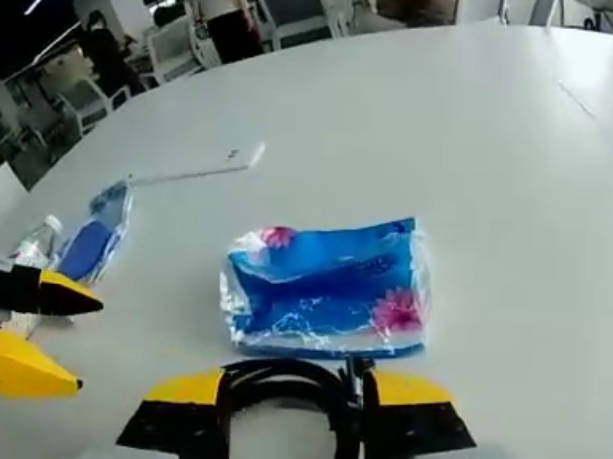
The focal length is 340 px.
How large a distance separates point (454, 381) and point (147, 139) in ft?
2.161

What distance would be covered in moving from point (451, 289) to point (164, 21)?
3477 millimetres

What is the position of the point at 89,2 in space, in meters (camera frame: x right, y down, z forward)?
(-3.609, -3.846, 3.816)

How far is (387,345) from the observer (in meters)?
0.194

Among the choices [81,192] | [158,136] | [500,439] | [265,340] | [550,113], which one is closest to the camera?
[500,439]

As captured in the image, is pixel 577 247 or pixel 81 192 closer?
pixel 577 247

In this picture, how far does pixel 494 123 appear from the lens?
34.2 cm

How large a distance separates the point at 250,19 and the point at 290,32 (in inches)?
12.10

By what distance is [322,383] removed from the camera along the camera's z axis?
0.180 metres

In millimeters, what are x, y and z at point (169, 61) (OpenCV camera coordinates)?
(-1187, -1477, 2512)

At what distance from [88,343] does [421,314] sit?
289 mm

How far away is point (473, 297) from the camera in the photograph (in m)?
0.204

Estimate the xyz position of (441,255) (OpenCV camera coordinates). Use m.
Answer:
(0.101, 0.020, 0.236)

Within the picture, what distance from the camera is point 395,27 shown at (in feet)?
5.012

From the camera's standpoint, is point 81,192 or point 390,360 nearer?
point 390,360

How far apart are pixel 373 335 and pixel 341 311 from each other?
27 millimetres

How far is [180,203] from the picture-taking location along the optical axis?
38.7 cm

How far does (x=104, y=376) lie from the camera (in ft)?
0.743

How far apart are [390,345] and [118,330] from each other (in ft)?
0.764

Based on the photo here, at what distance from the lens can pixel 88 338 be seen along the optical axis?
0.858ft

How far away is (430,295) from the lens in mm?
215

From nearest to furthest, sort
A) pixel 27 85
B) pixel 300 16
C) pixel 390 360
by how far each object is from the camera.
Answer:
pixel 390 360, pixel 300 16, pixel 27 85

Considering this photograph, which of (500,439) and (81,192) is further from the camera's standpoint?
(81,192)
